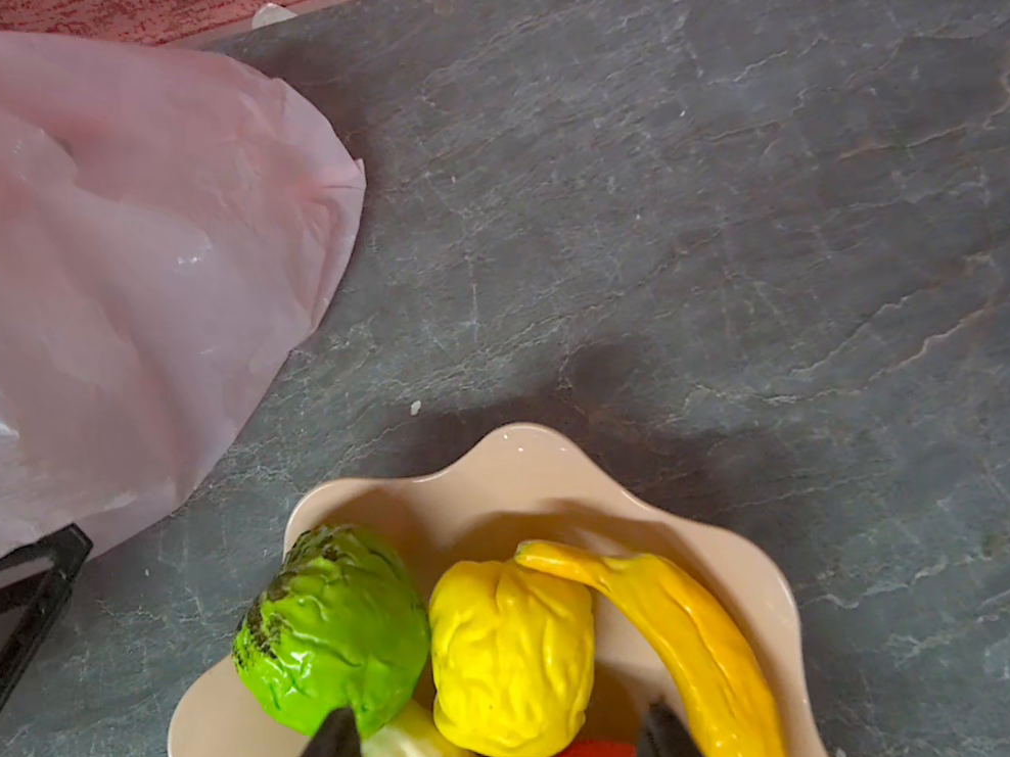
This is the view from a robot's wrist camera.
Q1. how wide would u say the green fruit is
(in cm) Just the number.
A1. 6.2

